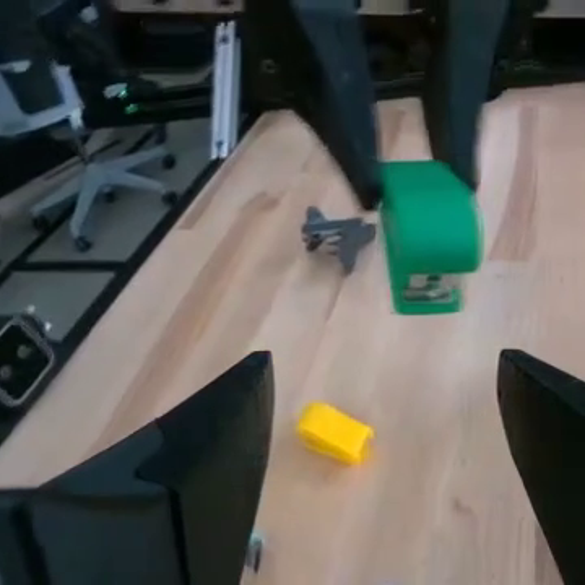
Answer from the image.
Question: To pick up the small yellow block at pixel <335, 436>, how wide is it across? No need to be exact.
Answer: 2 centimetres

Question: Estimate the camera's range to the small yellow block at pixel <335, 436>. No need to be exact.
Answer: 27 centimetres

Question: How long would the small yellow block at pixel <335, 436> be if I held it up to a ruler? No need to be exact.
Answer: 4 centimetres

